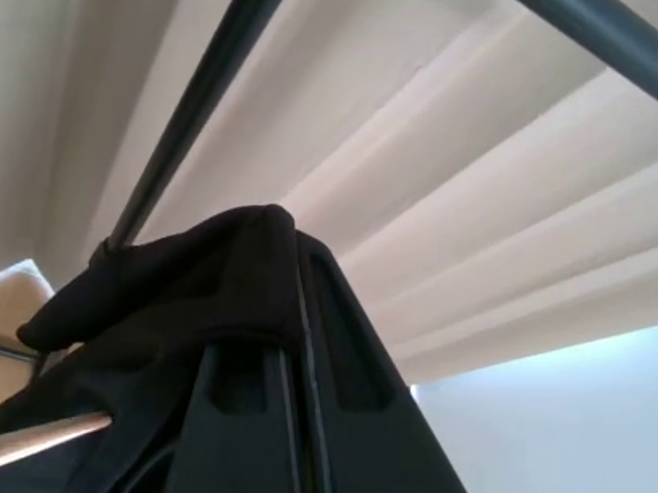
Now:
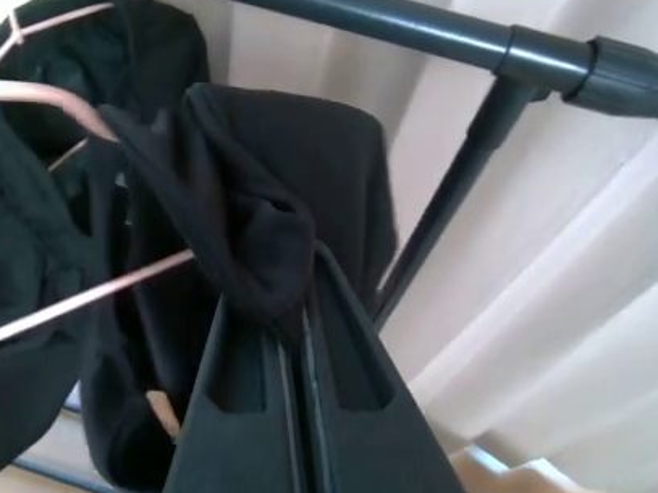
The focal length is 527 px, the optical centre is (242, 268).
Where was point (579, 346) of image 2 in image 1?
[352, 248]
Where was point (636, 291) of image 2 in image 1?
[407, 201]
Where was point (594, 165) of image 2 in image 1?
[394, 62]
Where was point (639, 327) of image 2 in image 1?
[404, 234]
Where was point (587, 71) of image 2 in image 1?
out of view
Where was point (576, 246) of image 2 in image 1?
[364, 149]
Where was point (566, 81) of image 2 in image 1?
out of view
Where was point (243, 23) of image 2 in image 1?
out of view
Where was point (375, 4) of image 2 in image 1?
out of view
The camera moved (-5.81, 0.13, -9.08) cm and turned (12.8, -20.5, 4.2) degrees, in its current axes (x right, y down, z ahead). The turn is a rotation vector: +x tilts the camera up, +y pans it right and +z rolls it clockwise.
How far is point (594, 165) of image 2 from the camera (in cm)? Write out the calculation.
In image 1: (394, 62)
Lens distortion: small
Corrected for the turn = (394, 62) rotated by (-12.8, 20.5, -4.2) degrees = (599, 147)
Disparity in y = 147 − 165 = -18 px
Pixels from centre = 147 − 268 = -121 px
Depth = (focal length × move down − pixels from centre × move ahead) / disparity = (527 × 0.13 − (-121) × (-9.08)) / (-18) = (68.51 − 1098.68) / (-18) = -1030.17 / (-18) = 57.2 cm
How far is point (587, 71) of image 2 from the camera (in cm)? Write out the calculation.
In image 1: out of view, so can't triangulate
Depth ≈ 25.5 cm
